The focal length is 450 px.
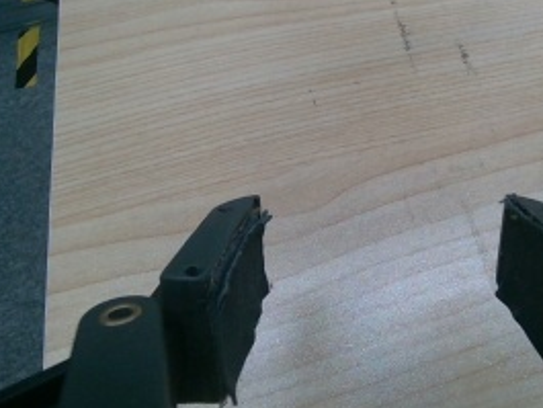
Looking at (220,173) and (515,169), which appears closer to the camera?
(515,169)

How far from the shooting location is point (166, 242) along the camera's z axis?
0.163 meters

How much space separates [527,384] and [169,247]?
123 mm

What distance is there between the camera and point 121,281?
161mm

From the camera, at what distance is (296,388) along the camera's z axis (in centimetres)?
13.3

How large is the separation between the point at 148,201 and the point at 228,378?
0.107 m

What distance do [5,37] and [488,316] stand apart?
1313 mm

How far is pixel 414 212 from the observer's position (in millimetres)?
148

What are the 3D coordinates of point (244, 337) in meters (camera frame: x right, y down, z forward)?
(-0.005, 0.025, 0.087)

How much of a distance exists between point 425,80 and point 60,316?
157 mm

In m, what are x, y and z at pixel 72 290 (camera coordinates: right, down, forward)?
(-0.067, 0.030, 0.164)

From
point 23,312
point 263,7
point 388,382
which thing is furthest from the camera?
point 23,312

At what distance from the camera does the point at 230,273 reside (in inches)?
3.09

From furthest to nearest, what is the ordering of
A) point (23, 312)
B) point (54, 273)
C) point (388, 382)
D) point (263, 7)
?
point (23, 312)
point (263, 7)
point (54, 273)
point (388, 382)

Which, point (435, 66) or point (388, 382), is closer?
point (388, 382)

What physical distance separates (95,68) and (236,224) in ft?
0.494

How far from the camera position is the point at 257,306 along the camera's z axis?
9.5 centimetres

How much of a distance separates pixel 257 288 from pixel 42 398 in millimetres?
41

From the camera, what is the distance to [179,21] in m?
0.209

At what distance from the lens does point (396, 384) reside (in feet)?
0.417

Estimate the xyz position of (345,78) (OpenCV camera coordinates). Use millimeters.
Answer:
(30, -50, 177)

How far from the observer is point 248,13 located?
0.202m

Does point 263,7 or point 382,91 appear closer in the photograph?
point 382,91
